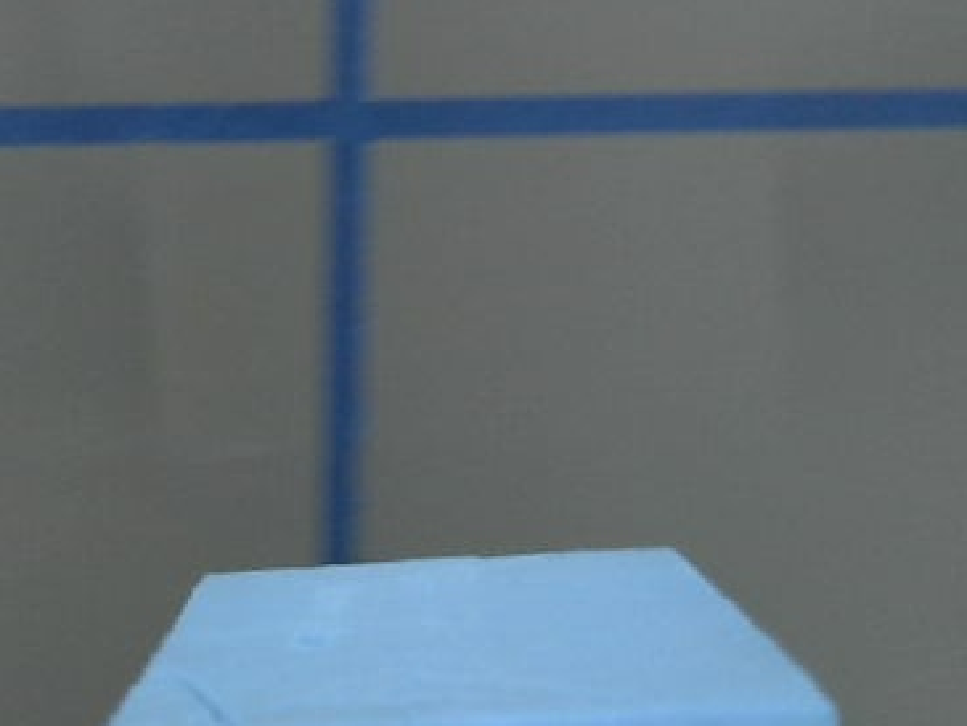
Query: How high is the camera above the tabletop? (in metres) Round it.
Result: 0.31m
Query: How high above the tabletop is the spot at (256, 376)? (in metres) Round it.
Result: 0.00m
